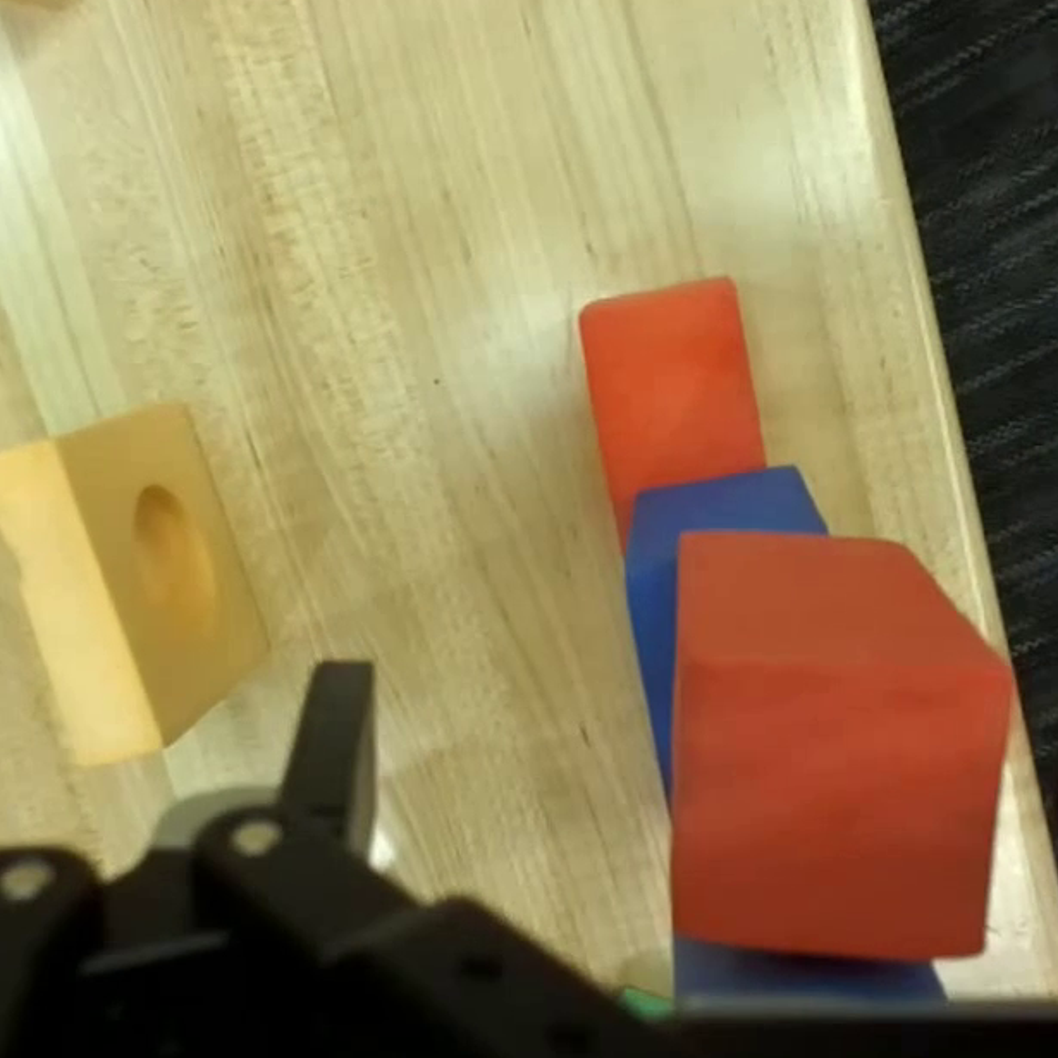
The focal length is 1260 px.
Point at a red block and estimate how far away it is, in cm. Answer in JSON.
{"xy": [843, 687], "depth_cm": 14.7}
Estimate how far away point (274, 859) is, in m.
0.109
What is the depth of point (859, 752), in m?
0.148
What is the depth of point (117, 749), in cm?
28.6
